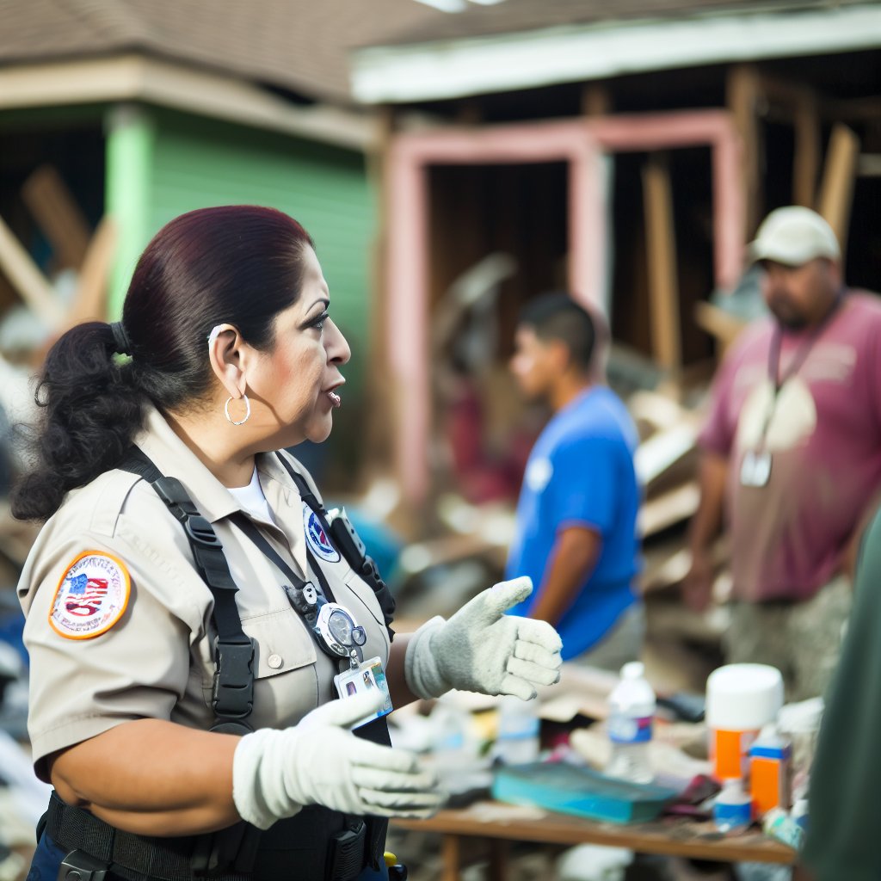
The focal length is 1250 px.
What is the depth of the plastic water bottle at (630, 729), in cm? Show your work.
Endpoints: (633, 662), (629, 781)
Real span: about 34.3 cm
Span in the image = sqrt((633 - 629)^2 + (781 - 662)^2) = 119 px
Depth = focal length * real span / span in the image = 1250 * 34.3 / 119 = 360.3 cm
